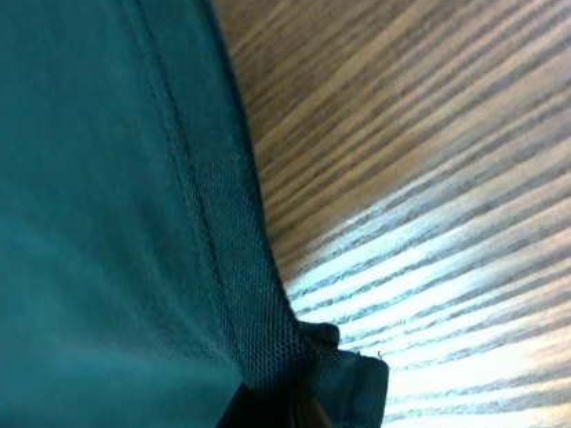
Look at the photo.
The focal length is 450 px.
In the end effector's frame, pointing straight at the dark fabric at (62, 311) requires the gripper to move down.
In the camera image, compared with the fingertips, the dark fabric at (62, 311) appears higher.
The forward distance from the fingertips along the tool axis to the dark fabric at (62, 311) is 13 cm.
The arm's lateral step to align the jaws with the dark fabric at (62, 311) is 11 cm to the left.
